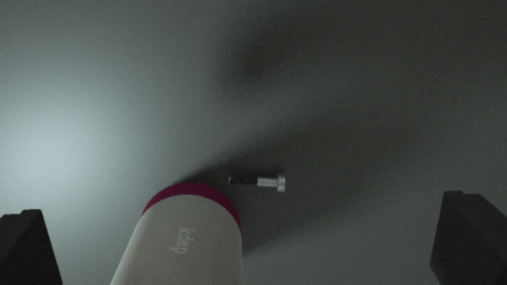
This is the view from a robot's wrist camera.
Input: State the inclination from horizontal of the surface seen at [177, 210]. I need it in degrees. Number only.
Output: 90
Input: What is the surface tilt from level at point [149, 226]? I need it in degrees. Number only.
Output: 90
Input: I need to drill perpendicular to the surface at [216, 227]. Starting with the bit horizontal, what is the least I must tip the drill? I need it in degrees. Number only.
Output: 0
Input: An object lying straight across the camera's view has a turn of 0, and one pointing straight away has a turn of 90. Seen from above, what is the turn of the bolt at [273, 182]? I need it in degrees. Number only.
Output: 5
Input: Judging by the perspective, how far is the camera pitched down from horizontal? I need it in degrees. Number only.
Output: 72
